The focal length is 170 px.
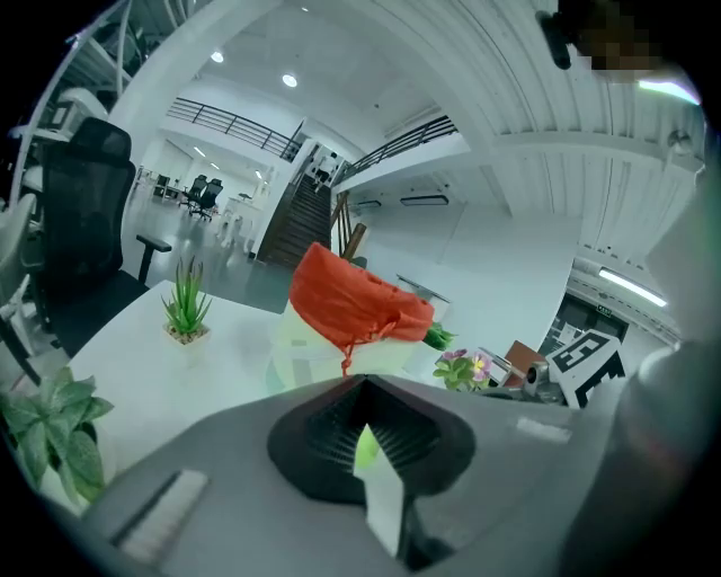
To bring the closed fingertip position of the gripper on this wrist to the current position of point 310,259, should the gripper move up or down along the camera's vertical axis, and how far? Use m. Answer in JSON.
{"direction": "up", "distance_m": 0.083}

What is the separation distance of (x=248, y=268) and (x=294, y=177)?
1528 mm

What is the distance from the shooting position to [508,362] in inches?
55.16

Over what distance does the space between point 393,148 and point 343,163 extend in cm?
270.5

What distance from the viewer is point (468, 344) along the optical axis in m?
2.071

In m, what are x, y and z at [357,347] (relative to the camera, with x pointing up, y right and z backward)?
(-0.049, -0.004, -0.139)

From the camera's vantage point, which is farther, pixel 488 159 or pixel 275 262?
pixel 275 262

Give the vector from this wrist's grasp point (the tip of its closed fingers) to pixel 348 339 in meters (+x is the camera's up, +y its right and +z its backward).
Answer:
(0.013, -0.019, -0.025)

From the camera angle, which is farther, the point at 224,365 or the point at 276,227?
the point at 276,227

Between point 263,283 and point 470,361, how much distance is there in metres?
2.052

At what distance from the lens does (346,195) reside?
13.147ft

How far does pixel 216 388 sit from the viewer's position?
0.152 m

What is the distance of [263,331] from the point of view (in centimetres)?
30.4

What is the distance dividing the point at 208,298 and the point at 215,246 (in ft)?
8.542

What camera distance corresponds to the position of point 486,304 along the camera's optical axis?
201.2cm

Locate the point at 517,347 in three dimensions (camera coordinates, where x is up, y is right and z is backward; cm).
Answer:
(-67.7, 182.2, -153.1)

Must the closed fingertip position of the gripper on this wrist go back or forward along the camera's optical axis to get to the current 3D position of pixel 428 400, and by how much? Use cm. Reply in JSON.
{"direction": "back", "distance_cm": 4.3}

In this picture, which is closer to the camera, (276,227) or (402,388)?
(402,388)

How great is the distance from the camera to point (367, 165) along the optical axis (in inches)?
143.26

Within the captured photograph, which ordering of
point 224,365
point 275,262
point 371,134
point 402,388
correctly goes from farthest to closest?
1. point 371,134
2. point 275,262
3. point 224,365
4. point 402,388

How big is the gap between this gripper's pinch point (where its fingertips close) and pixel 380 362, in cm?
4.7

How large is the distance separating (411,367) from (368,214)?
4.696 meters

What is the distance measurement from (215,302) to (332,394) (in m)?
0.370

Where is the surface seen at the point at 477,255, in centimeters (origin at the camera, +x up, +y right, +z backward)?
(52.8, 172.0, -225.2)

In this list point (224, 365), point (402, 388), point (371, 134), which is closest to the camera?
point (402, 388)

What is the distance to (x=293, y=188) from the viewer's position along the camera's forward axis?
2.199m

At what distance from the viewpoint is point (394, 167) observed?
2432 mm
